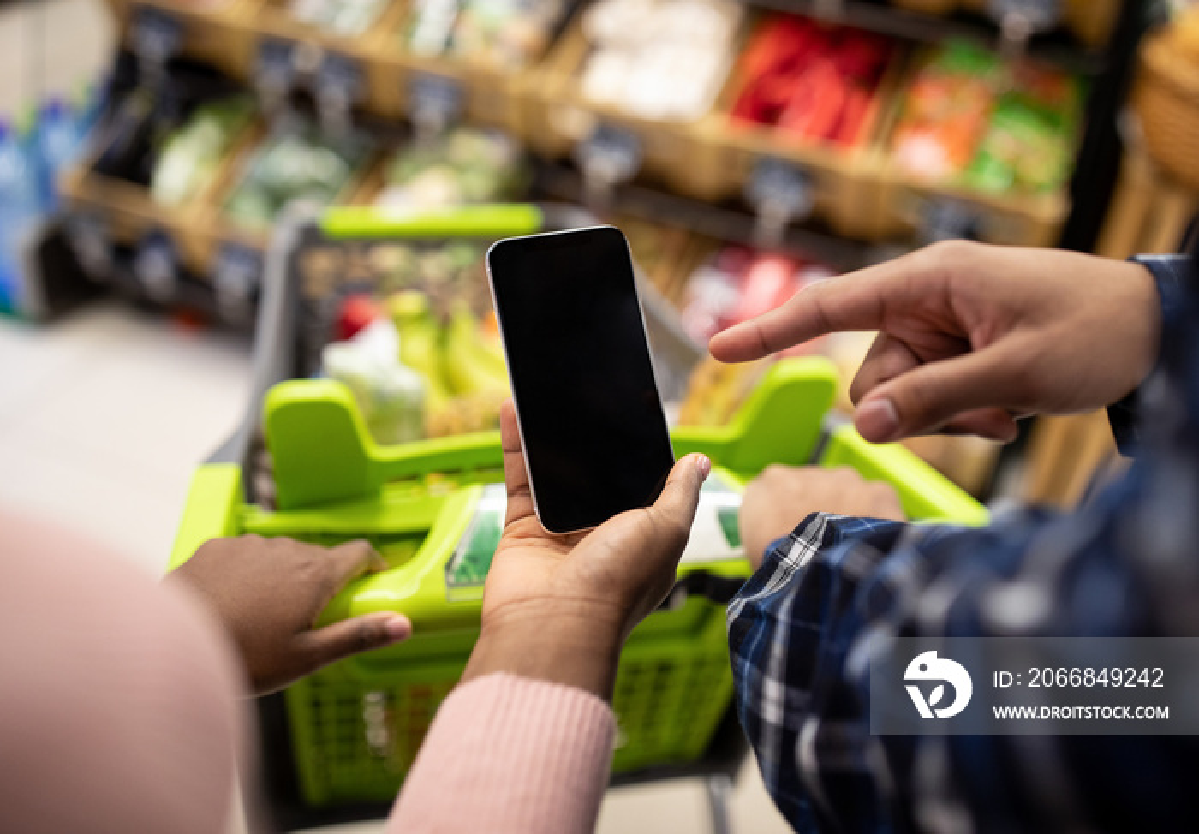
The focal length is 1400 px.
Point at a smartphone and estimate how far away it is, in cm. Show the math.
Pixel: (579, 374)
Endpoints: (555, 233), (603, 521)
Span in pixels = sqrt((603 - 555)^2 + (521 - 233)^2) = 292 px
Physical span: about 14.8 cm
Distance from the camera = focal length * physical span / span in pixels = 1400 * 14.8 / 292 = 71.0 cm
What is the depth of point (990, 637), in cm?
54.1
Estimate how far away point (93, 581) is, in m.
0.530
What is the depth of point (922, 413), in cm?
67.9
